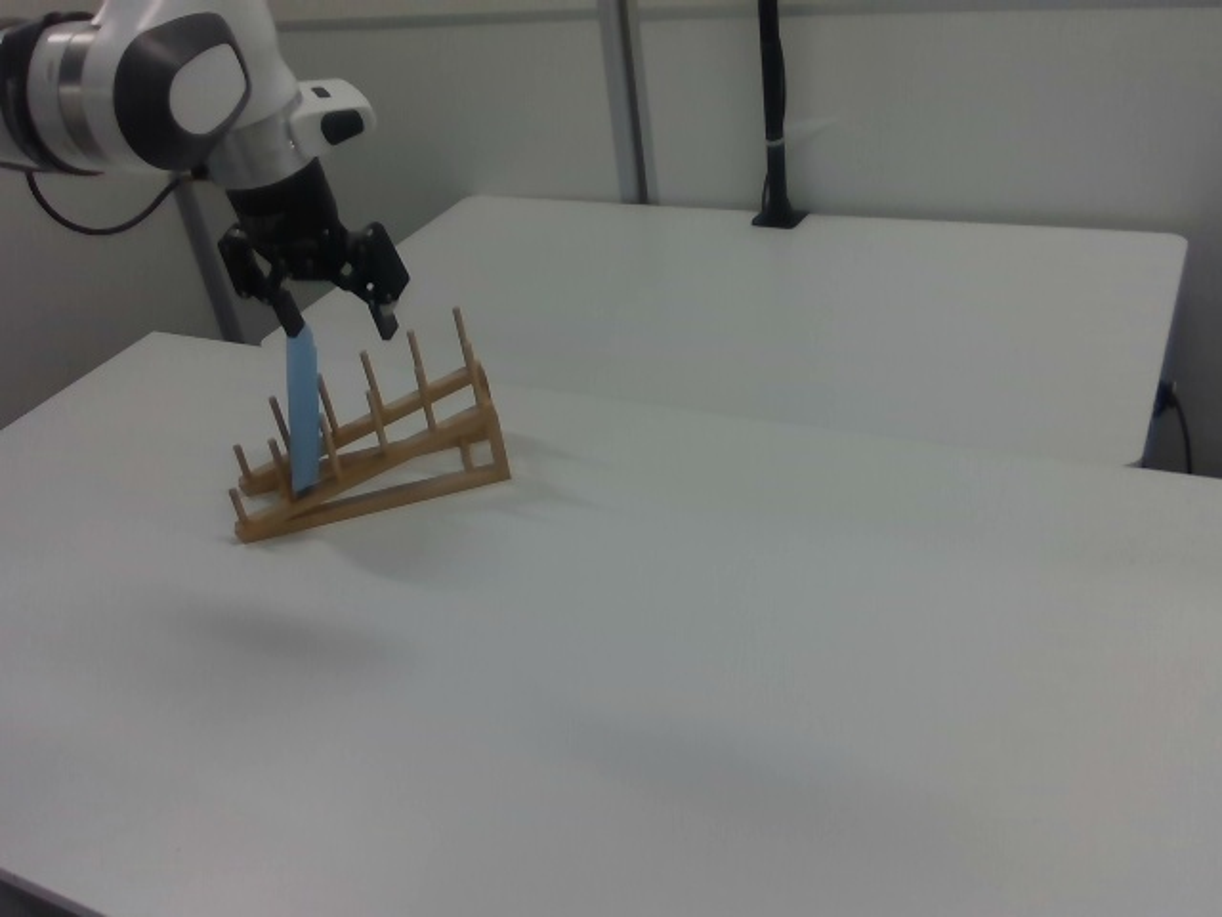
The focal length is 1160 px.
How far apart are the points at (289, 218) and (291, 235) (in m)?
0.01
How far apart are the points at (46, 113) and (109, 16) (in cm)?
7.4
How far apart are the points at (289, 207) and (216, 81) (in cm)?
13.7
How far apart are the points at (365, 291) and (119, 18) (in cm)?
28.1
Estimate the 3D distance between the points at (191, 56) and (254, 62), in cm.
7.8
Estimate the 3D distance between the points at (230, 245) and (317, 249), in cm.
8.0
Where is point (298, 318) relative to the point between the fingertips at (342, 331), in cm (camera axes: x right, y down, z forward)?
-4.1, -1.3, 1.2
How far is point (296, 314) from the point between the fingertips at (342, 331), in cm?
4.6
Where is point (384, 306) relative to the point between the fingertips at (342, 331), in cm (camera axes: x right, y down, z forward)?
4.5, -1.6, -4.5
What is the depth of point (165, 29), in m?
0.73
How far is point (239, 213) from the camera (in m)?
0.89
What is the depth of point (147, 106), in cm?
72.1
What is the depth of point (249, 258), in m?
0.96
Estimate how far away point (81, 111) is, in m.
0.73
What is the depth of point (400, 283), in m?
0.95
